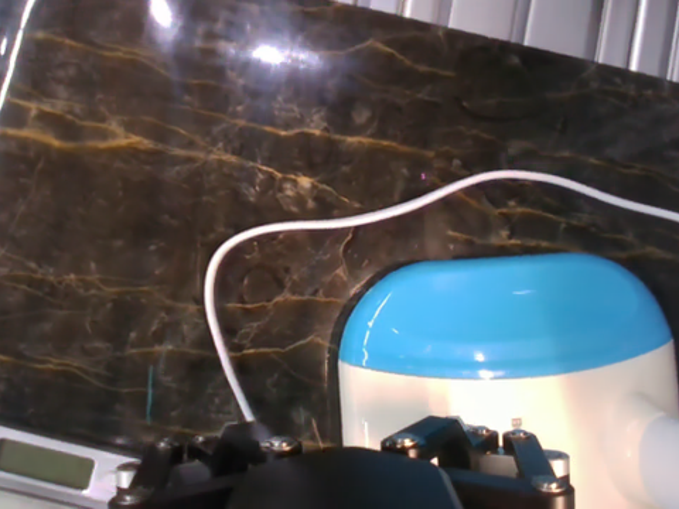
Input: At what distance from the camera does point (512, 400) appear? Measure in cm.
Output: 27.6 centimeters.
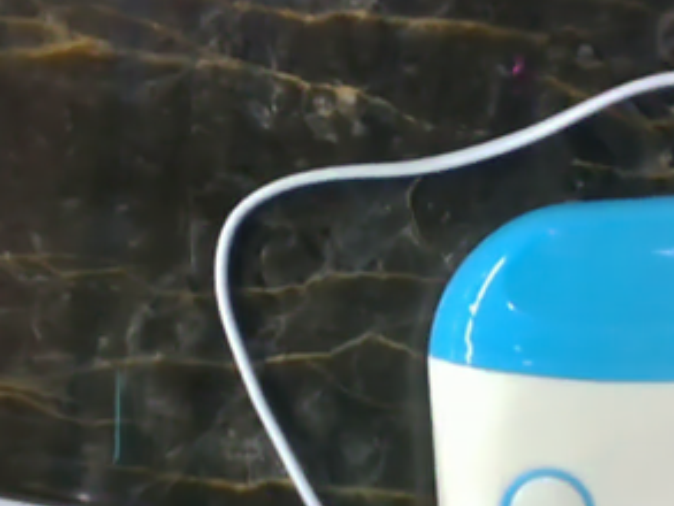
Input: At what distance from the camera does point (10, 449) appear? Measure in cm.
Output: 31.5 centimeters.
